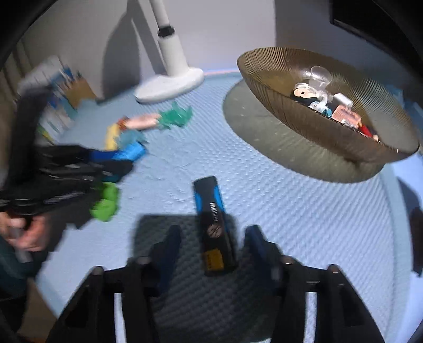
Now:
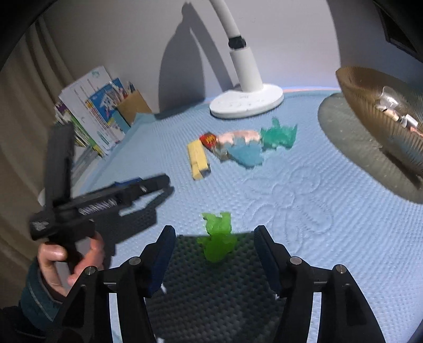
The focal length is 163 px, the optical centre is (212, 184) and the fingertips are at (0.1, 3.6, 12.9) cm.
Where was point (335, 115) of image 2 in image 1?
[244, 94]
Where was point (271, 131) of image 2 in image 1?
[168, 113]
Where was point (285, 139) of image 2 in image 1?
[178, 119]
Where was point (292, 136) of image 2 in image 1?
[186, 116]
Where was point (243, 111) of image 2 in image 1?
[160, 95]
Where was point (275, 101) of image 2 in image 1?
[190, 84]
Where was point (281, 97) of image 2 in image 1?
[197, 80]
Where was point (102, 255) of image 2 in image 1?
[48, 226]
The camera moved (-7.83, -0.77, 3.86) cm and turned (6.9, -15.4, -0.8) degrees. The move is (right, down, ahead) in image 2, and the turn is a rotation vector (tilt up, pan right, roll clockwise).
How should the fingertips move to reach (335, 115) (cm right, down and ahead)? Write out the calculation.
In image 1: (244, 94)
Lens distortion: too large to triangulate
Depth by eye ≈ 19.0 cm
Right of the camera ≈ 19.8 cm
Down from the camera ≈ -11.1 cm
From the fingertips = (right, down, depth) − fingertips = (19.8, -11.1, 19.0) − (0.1, 3.6, 12.9) = (19.7, -14.7, 6.1) cm
Between the fingers? no
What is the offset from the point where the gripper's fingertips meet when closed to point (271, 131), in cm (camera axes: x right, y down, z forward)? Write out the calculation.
In image 1: (168, 113)
Lens distortion: too large to triangulate
Depth by eye ≈ 19.6 cm
Right of the camera ≈ 7.7 cm
Down from the camera ≈ -6.9 cm
From the fingertips = (right, down, depth) − fingertips = (7.7, -6.9, 19.6) − (0.1, 3.6, 12.9) = (7.6, -10.5, 6.7) cm
Between the fingers? no
